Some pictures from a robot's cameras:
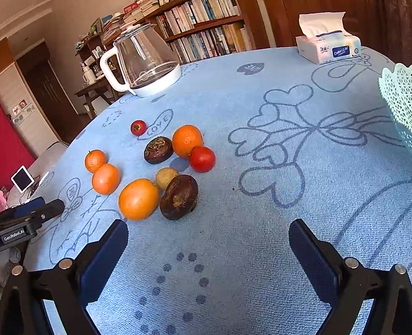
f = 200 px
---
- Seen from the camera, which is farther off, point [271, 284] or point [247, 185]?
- point [247, 185]
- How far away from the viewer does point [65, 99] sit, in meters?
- approximately 3.979 m
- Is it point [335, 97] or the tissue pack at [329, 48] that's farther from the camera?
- the tissue pack at [329, 48]
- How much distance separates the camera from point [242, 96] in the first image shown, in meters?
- approximately 0.305 m
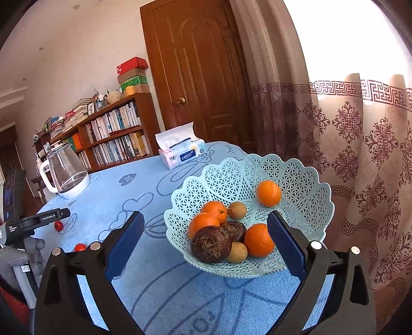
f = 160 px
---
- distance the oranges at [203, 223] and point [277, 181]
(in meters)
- approximately 0.151 m
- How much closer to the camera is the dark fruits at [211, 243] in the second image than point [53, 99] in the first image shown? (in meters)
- 3.597 m
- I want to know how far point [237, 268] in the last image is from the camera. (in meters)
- approximately 0.137 m
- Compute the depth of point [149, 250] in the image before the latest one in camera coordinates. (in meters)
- approximately 0.165 m
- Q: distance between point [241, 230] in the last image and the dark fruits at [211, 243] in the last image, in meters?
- approximately 0.059 m
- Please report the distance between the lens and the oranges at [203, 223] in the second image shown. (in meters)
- approximately 0.172 m
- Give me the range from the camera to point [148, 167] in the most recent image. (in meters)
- approximately 0.497 m
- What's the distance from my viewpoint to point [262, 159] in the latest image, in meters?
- approximately 0.270 m
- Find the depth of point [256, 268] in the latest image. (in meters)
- approximately 0.130 m
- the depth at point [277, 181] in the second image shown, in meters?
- approximately 0.249 m
